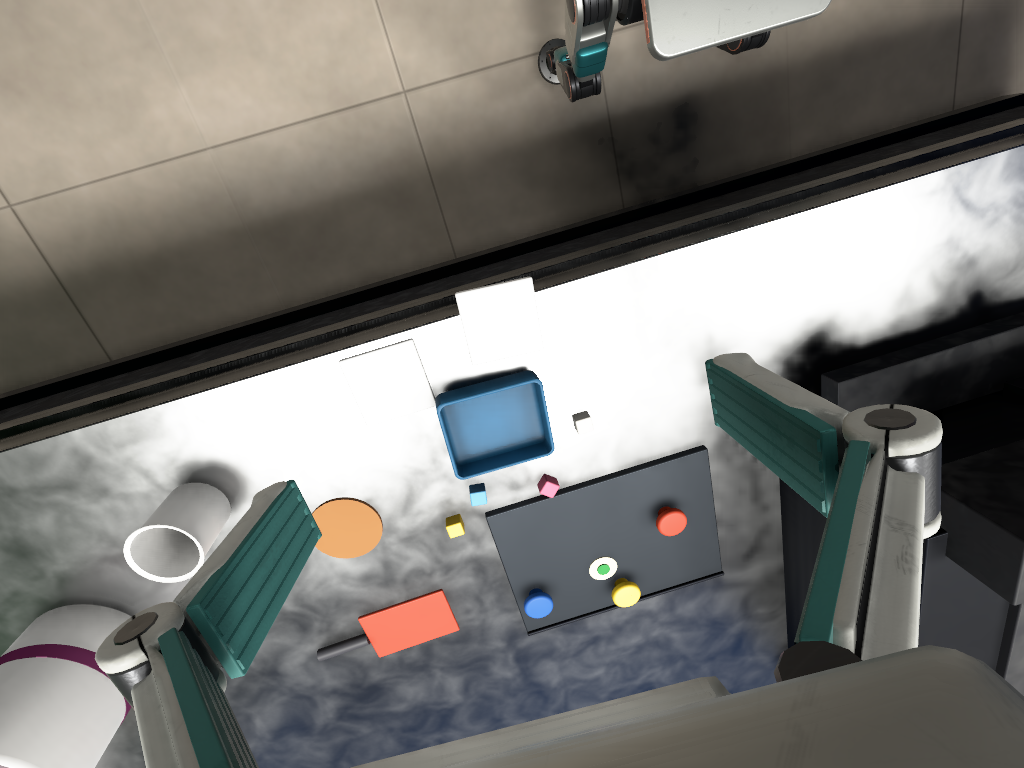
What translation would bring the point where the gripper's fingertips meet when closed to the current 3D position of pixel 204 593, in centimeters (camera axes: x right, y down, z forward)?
(-7.2, 2.8, -5.2)

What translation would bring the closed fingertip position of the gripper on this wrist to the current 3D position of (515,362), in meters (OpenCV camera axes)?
(0.006, -0.048, 0.393)

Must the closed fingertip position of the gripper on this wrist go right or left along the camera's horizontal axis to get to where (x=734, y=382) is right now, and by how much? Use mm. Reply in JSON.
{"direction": "right", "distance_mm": 68}

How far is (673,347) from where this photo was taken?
584 millimetres

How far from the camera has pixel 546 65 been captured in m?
1.218

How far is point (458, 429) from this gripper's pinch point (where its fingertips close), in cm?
40.9

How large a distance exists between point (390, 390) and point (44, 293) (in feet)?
4.360

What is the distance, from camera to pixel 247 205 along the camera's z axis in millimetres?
1265

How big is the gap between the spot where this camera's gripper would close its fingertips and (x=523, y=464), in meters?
0.453

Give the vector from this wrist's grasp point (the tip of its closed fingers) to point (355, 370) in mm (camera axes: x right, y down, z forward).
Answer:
(-168, -38, 363)

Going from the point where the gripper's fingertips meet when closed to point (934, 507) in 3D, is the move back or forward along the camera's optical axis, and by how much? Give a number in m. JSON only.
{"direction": "back", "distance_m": 0.068}

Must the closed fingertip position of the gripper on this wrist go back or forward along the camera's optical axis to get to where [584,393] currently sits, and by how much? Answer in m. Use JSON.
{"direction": "forward", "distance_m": 0.420}

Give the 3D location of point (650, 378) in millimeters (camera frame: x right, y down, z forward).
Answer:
(168, -7, 596)

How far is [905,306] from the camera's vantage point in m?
0.606

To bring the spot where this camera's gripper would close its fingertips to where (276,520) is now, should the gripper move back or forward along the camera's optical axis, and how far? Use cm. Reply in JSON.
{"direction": "back", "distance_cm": 1.9}

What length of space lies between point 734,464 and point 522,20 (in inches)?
45.71

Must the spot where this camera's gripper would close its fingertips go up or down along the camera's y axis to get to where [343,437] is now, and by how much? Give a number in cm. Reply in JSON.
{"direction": "down", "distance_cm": 3.9}

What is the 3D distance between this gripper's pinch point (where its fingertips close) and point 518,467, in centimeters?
45.5

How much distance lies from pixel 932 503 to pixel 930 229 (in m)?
0.650

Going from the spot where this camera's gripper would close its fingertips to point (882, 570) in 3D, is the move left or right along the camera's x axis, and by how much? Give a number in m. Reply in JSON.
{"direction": "right", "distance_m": 0.062}
